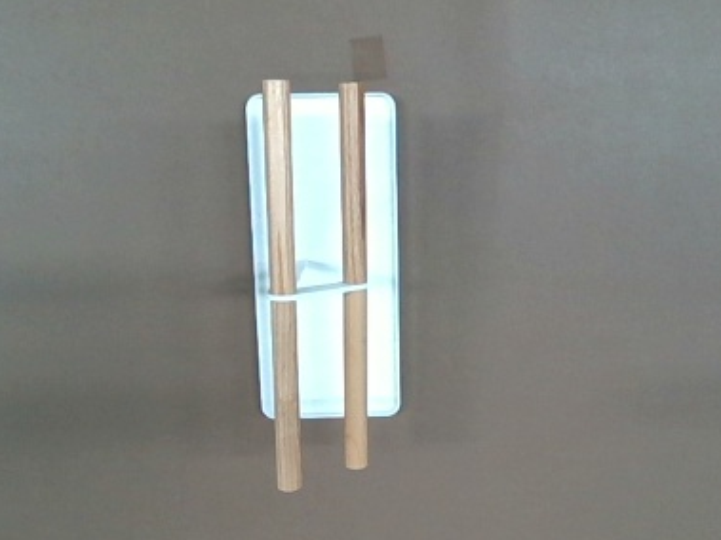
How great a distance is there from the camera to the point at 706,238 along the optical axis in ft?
1.810

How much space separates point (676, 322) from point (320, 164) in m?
0.298

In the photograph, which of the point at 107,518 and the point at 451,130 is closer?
the point at 451,130

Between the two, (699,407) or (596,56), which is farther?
(699,407)

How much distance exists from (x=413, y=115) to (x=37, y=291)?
307mm

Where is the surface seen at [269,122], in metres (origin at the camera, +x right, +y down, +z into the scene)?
(-0.049, -0.079, 0.404)

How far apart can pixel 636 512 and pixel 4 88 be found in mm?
579

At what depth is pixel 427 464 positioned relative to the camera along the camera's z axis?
0.576 meters

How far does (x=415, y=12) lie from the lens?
0.528 metres

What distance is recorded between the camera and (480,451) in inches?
22.62

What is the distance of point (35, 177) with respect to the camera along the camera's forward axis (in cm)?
54.3

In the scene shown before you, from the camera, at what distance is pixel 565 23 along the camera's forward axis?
1.738 feet

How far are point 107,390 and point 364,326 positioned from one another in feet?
0.758

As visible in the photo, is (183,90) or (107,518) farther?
(107,518)

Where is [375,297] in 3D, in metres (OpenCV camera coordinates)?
(0.012, 0.021, 0.547)

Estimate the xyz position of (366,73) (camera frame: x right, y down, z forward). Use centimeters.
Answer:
(0.5, -14.0, 53.4)

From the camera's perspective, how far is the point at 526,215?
0.549 metres

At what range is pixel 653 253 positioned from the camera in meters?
0.553

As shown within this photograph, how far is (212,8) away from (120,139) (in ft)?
0.371

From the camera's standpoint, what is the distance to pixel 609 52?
0.533 meters

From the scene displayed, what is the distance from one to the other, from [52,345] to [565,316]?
390 mm
